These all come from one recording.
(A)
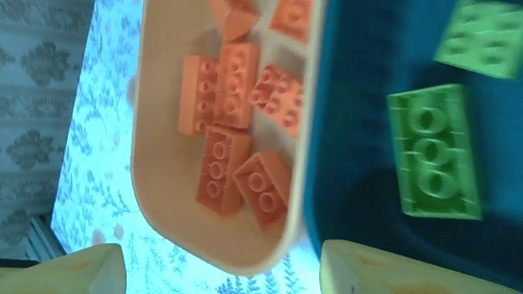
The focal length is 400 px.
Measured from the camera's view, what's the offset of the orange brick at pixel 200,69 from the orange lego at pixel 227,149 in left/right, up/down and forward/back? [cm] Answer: 2.1 centimeters left, 6.2 centimeters up, 1.3 centimeters forward.
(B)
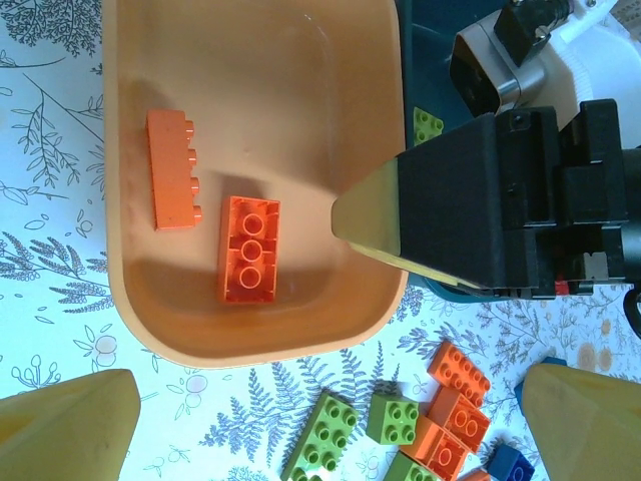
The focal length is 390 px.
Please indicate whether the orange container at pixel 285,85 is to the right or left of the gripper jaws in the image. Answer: Left.
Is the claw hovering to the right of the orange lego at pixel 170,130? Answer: Yes.
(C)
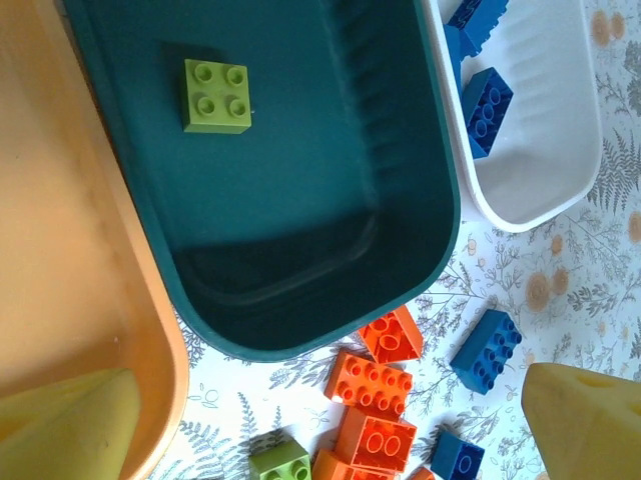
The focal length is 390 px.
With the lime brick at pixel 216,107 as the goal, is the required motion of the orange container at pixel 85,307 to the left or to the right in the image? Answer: Right.
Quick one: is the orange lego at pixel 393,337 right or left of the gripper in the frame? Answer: Right.
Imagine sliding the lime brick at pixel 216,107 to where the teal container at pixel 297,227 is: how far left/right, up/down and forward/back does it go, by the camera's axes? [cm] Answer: 3.7 centimeters right, 5.9 centimeters down, 4.7 centimeters forward.
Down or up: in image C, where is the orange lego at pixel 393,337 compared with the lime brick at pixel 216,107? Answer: Down.
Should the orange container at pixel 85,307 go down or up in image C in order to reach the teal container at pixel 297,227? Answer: Up.
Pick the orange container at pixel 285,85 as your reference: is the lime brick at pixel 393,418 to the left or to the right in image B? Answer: Right.
